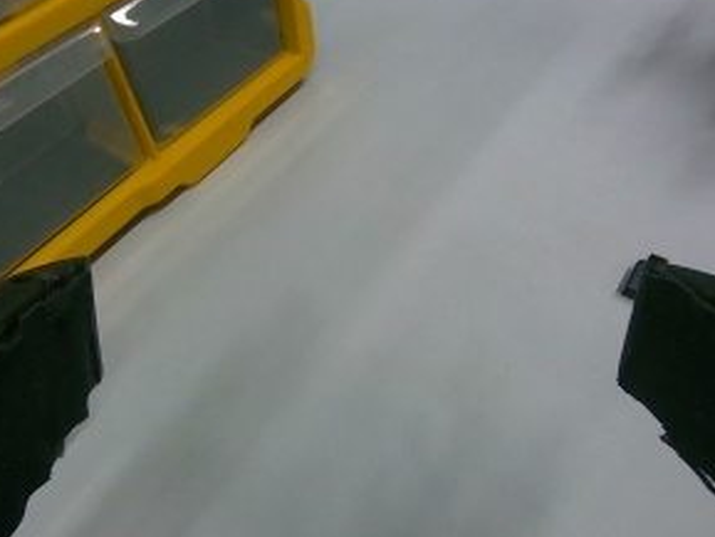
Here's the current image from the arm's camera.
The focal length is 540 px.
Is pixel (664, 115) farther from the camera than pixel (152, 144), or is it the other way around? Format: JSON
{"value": "pixel (664, 115)"}
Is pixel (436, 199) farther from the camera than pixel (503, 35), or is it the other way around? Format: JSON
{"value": "pixel (503, 35)"}
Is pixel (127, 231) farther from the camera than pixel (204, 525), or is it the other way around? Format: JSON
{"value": "pixel (127, 231)"}
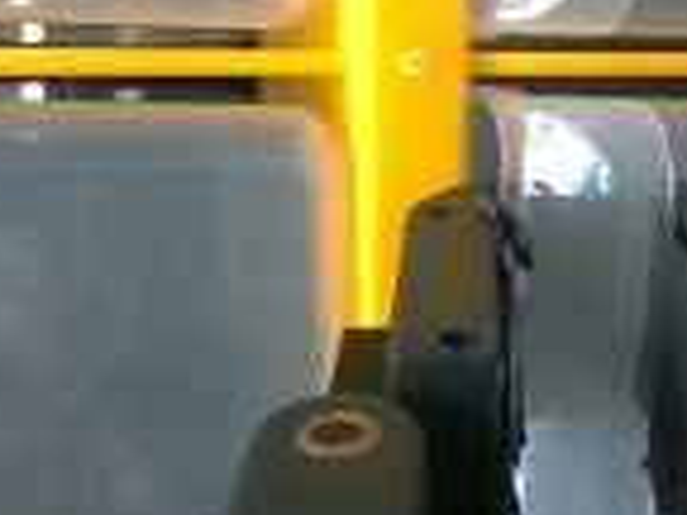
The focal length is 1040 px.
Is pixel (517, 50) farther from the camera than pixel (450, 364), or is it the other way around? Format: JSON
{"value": "pixel (517, 50)"}
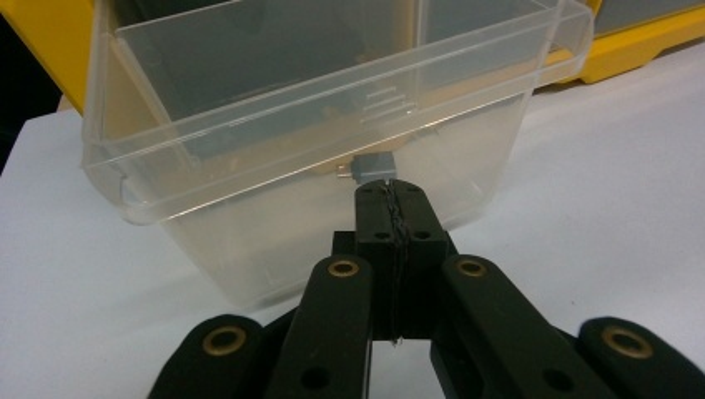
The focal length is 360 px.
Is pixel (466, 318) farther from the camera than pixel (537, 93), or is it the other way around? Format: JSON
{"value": "pixel (537, 93)"}
